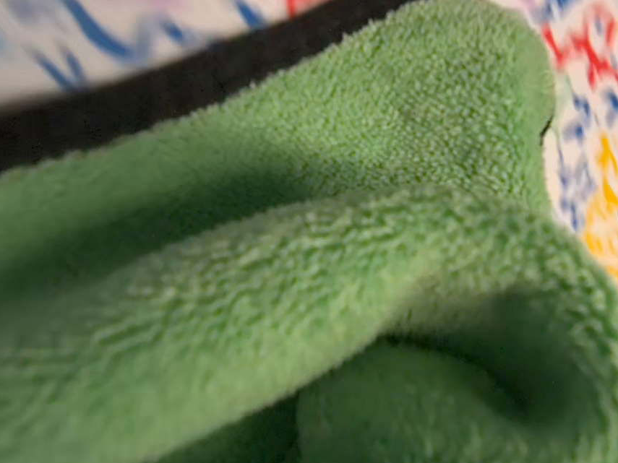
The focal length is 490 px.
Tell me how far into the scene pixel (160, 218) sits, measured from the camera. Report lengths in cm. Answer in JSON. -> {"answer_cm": 7.3}
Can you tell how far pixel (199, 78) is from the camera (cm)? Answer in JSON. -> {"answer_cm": 7.9}
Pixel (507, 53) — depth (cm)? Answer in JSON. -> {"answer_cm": 9.5}
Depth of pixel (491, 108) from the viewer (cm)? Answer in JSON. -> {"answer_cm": 9.1}
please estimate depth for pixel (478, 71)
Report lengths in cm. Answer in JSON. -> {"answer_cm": 9.2}
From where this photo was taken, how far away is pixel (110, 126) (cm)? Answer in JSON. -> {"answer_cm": 7.3}
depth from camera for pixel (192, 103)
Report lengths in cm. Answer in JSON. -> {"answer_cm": 7.8}
